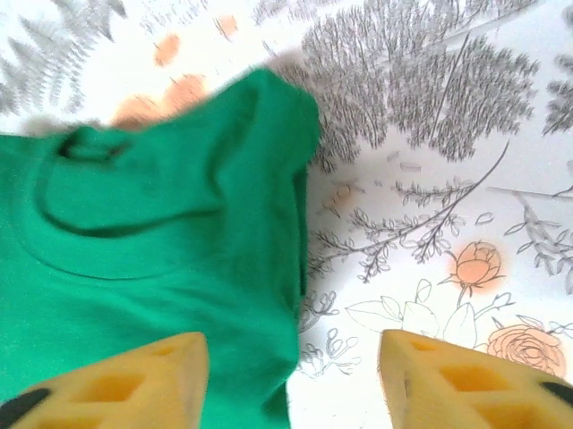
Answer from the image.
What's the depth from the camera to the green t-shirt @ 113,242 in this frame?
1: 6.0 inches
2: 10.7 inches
1

